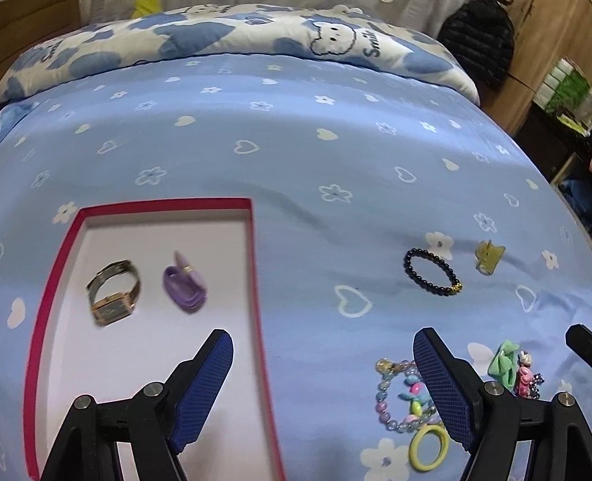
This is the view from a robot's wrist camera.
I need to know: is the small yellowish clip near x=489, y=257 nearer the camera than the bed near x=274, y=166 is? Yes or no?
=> Yes.
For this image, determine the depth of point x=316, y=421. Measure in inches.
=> About 7.0 inches.
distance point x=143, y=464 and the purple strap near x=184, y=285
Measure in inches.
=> About 7.9 inches.
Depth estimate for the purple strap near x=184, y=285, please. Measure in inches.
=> About 9.1 inches.
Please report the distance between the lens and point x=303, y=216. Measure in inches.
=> About 12.6 inches.
